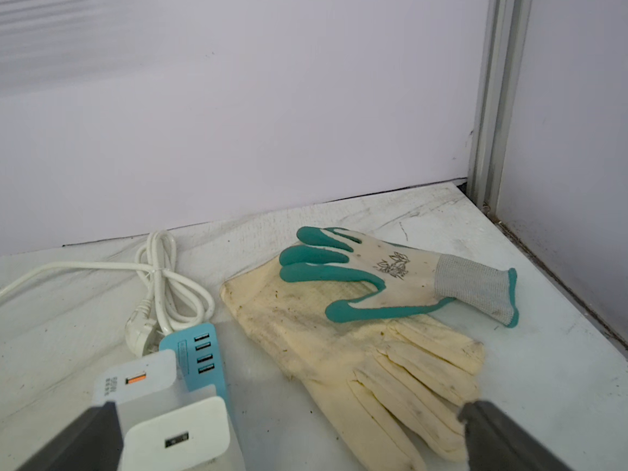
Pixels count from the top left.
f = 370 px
**Question:** Camera frame question: should the TCP go up or down to point at the white plug near [177, 443]?
**Answer:** down

**Question:** what sideways move puts the gripper in line with the white plug near [177, 443]? [m] No need to be exact.
**Answer:** left: 0.06

**Question:** Going 0.03 meters along the direction the fingers point: short of the white plug near [177, 443] still? (Y/N)
**Answer:** Y

